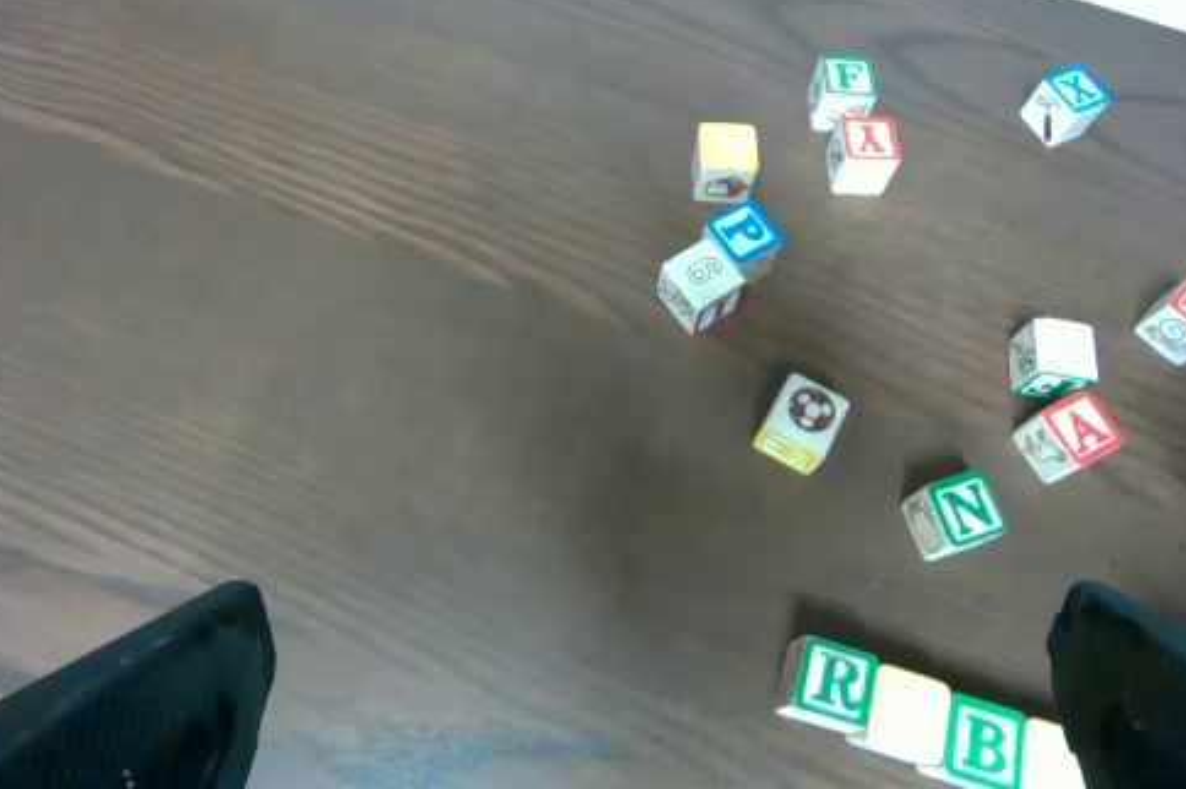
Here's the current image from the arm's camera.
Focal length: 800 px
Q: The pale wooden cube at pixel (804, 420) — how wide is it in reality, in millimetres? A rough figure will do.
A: about 29 mm
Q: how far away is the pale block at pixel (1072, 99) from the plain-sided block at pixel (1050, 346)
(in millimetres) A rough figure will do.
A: about 170 mm
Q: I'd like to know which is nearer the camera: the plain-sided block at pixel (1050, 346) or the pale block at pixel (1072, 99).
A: the plain-sided block
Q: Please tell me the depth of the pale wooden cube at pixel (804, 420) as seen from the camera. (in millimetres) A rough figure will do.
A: about 354 mm
